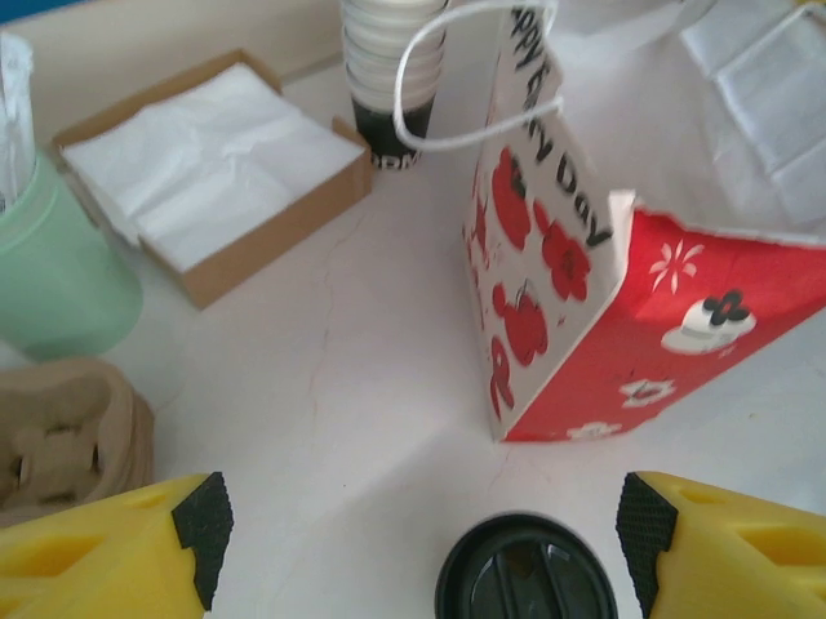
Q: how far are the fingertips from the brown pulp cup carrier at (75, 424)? 33.1 cm.
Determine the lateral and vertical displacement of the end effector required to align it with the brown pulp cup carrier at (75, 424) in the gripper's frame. 22.7 cm to the left; 14.1 cm down.
